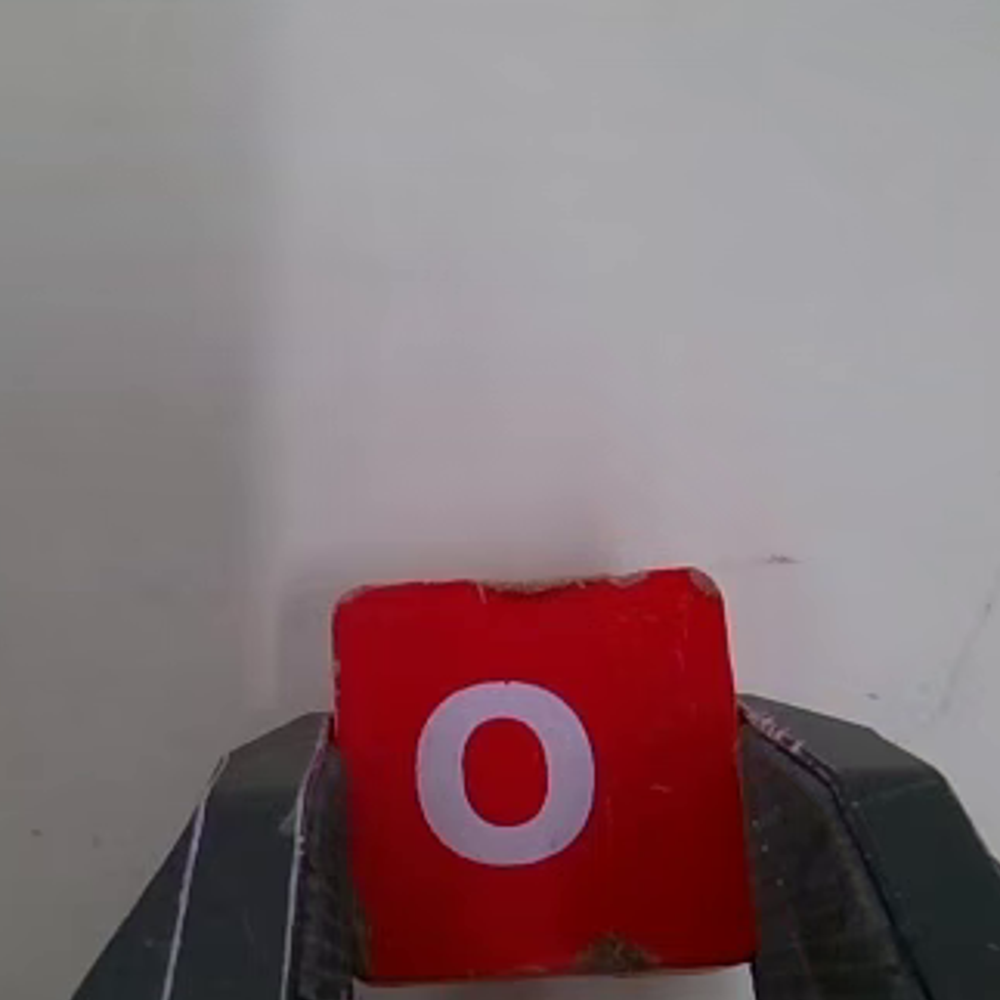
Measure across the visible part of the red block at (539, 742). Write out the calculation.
Real size ~ 3.1 cm
Opposite edges: (531, 589), (551, 972)
Size in pixels = sqrt((551 - 531)**2 + (972 - 589)**2) = 384 px
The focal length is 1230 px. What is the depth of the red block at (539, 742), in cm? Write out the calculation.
Depth = focal length * real size / size in pixels = 1230 * 3.1 / 384 = 9.9 cm
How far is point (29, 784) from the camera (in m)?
0.10
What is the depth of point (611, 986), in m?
0.10
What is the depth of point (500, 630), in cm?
10.2
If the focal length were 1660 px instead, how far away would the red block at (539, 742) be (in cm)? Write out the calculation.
Depth = focal length * real size / size in pixels = 1660 * 3.1 / 384 = 13.4 cm
